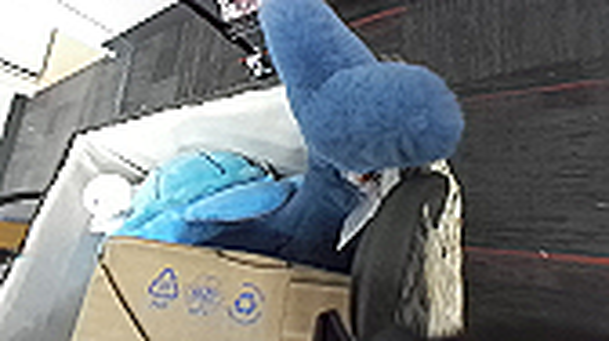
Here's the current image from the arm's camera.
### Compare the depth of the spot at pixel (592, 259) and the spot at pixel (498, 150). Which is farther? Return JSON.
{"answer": "spot at pixel (498, 150)"}

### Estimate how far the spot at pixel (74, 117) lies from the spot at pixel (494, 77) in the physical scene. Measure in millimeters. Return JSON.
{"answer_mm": 2187}

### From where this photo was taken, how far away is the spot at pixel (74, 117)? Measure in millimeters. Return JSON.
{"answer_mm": 1932}

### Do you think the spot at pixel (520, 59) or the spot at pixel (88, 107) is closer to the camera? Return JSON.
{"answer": "spot at pixel (520, 59)"}

